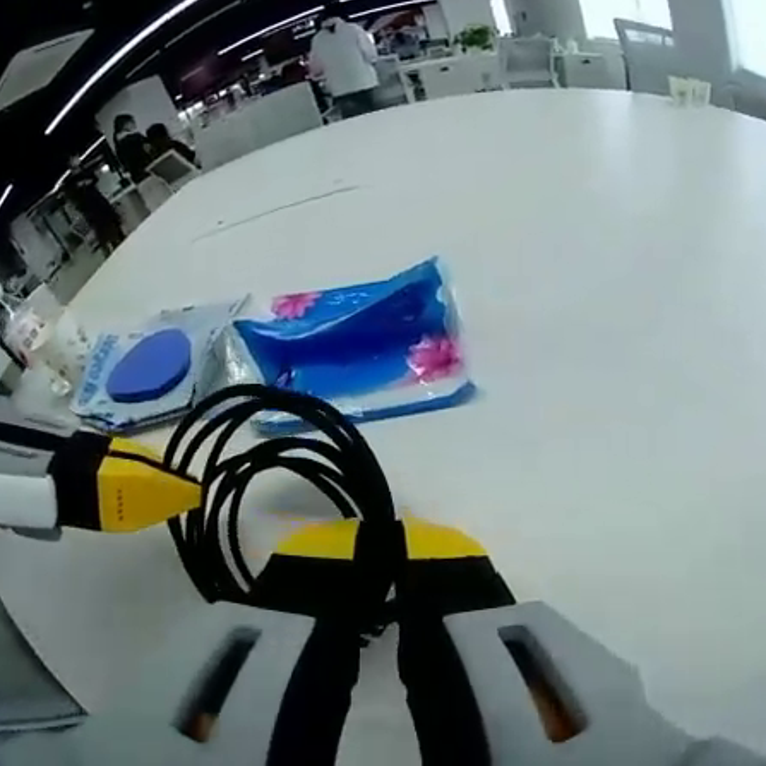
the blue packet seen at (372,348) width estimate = 12.6 cm
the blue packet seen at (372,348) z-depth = 20.6 cm
